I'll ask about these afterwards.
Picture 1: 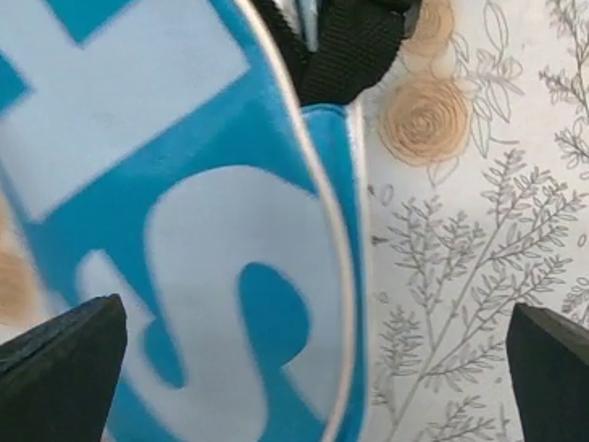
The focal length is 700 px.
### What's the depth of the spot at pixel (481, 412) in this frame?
approximately 0.302 m

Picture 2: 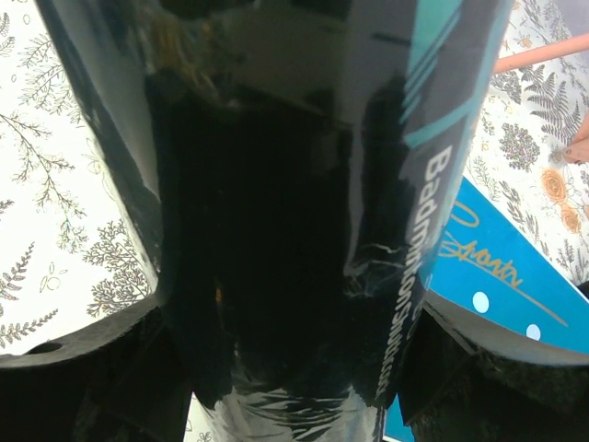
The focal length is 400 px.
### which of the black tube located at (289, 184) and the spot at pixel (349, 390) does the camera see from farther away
the spot at pixel (349, 390)

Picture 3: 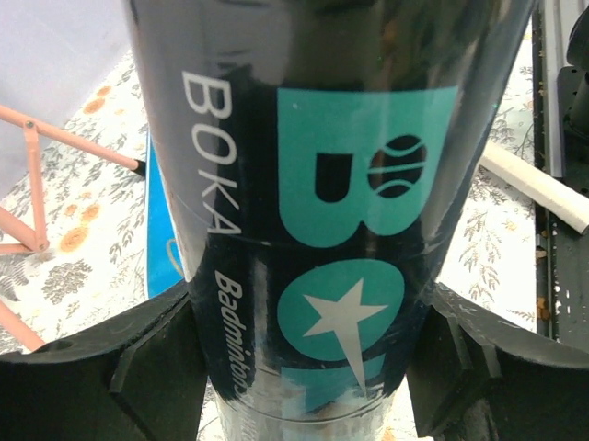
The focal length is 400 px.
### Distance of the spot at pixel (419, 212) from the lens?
approximately 0.067 m

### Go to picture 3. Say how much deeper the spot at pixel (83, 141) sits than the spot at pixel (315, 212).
approximately 0.405 m

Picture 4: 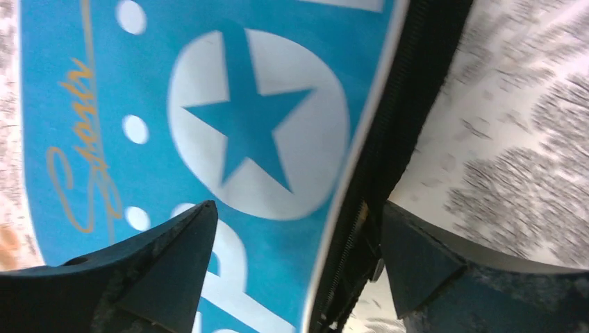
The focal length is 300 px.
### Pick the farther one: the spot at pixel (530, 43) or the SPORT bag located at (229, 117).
the SPORT bag located at (229, 117)

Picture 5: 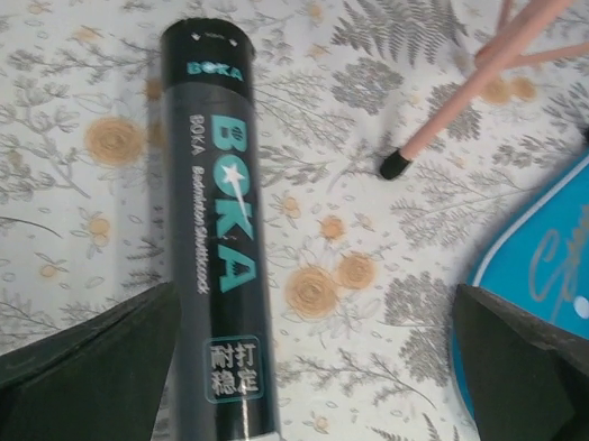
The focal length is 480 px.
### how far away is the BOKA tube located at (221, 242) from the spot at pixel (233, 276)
approximately 0.021 m

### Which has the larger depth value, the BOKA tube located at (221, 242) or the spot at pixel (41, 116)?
the spot at pixel (41, 116)

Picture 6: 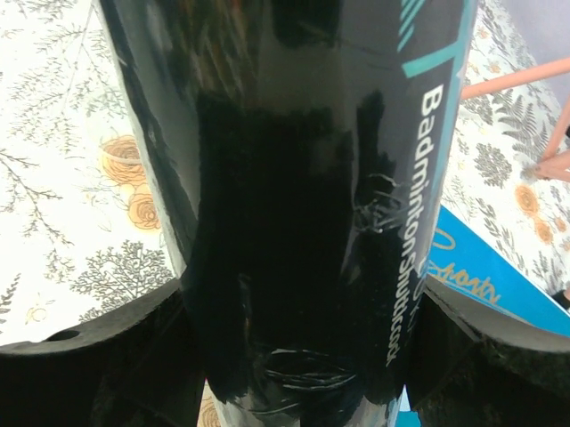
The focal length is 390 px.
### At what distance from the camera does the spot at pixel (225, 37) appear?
approximately 0.048 m

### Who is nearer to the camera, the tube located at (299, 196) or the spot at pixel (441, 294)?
the tube located at (299, 196)

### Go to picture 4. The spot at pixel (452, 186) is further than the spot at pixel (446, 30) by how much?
approximately 0.024 m

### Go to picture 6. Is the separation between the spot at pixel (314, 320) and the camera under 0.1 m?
yep

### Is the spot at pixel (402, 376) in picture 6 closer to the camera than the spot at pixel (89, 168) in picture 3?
yep

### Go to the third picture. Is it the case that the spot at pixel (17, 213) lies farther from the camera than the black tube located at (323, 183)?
yep

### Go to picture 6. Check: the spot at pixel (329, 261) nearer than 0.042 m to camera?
nope

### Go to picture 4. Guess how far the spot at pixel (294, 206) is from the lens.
approximately 0.147 m

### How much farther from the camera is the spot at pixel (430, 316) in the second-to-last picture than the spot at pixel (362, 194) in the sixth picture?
0.321 m

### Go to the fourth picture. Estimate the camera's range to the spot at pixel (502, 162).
approximately 0.128 m

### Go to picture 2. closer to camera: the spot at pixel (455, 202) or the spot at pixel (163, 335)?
the spot at pixel (163, 335)

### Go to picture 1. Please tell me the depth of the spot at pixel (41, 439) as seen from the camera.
approximately 0.112 m

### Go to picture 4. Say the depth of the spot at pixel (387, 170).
approximately 0.139 m

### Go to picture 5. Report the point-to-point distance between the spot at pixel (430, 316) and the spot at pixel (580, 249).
approximately 0.169 m

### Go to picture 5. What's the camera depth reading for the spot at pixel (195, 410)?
approximately 0.260 m

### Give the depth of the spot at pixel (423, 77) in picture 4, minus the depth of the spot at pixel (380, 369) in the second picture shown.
0.035 m

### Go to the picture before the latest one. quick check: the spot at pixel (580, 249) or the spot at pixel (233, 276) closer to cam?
the spot at pixel (233, 276)

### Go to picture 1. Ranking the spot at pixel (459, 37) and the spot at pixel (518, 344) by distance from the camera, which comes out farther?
the spot at pixel (459, 37)

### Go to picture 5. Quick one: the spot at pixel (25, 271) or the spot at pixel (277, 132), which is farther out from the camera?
the spot at pixel (277, 132)

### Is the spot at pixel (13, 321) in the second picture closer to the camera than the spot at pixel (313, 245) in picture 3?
nope

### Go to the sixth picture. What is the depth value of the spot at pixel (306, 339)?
approximately 0.078 m

